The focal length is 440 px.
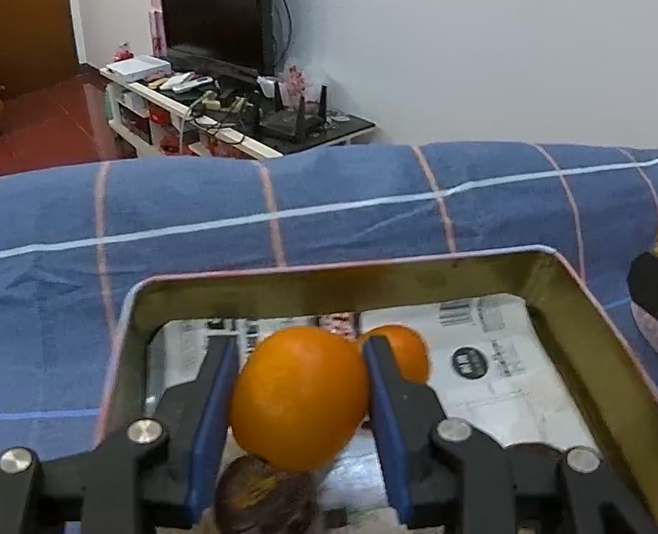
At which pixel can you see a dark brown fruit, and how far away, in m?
[263,510], 0.122 m

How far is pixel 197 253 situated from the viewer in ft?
0.67

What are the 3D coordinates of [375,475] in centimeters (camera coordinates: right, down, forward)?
(1.9, 8.2, 15.9)

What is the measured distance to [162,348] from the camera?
0.19 meters

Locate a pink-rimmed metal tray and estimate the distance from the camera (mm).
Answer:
[621, 363], 151 mm

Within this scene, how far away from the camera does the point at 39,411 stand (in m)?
0.17

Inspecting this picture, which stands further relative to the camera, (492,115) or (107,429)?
(492,115)

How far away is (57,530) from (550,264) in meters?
0.22

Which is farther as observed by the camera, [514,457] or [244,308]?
[244,308]

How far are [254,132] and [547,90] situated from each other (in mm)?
785

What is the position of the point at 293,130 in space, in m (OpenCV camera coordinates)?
(-0.092, -0.360, 1.120)

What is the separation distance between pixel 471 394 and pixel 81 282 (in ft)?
0.64

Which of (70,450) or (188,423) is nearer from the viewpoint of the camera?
(188,423)

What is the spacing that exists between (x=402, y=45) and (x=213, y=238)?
1091mm

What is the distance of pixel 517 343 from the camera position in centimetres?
21.0

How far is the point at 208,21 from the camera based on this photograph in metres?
1.41

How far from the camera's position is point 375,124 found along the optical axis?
1291 mm

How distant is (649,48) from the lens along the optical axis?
0.63 metres

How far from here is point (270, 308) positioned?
0.647 feet
